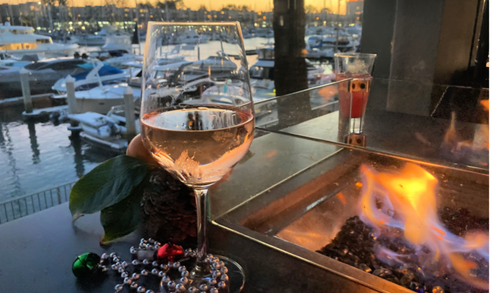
range to the pine cone at (169, 210) ... 52 centimetres
the wine glass stem at (202, 233) distance from lens ... 47 centimetres
the tall drinking glass at (353, 89) camera distance ... 74 centimetres
the rim of wine glass at (195, 23) camera depth ... 43 centimetres
depth at the point at (161, 67) ... 42 centimetres
real distance the pine cone at (169, 210) to the rim of wine glass at (195, 23) ... 19 centimetres
